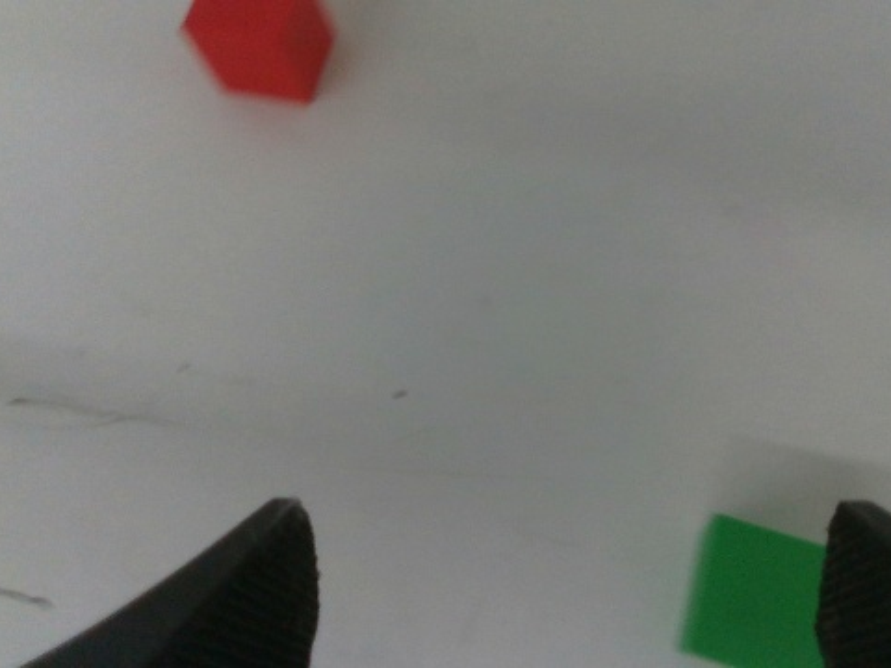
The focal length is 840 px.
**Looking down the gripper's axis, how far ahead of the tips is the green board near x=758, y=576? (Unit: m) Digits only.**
0.153

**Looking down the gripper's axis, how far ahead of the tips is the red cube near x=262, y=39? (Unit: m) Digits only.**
0.338

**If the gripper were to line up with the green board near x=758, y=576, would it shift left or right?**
right

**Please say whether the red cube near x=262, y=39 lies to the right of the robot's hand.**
nope

